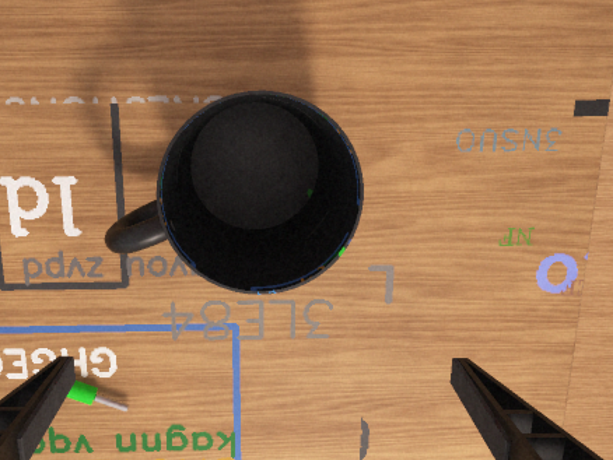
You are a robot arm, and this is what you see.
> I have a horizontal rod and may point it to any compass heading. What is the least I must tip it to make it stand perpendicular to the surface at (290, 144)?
Roughly 90°.
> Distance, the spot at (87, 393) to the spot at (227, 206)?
Roughly 12 cm.
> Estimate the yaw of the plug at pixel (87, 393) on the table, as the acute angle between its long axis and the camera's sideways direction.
Roughly 24°.
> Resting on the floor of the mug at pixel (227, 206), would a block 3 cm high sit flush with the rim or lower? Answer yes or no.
Yes.
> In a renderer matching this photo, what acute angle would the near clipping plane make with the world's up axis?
Roughly 74°.
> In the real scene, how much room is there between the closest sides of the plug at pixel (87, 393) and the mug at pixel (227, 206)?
Roughly 9 cm.
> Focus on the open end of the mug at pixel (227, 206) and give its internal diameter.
Roughly 7 cm.
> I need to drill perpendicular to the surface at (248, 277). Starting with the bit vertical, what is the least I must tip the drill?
Roughly 87°.
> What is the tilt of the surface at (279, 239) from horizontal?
Roughly 84°.
